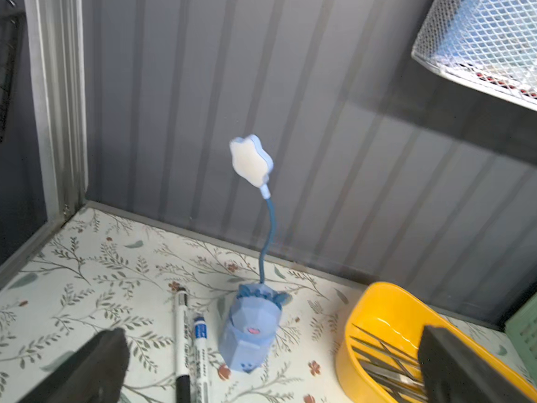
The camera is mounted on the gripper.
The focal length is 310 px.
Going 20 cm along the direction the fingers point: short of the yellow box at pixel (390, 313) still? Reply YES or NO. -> YES
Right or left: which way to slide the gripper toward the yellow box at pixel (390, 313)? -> Right, I think.
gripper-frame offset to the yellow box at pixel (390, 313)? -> Move 18.2 cm to the right, 30.1 cm down and 25.8 cm forward.
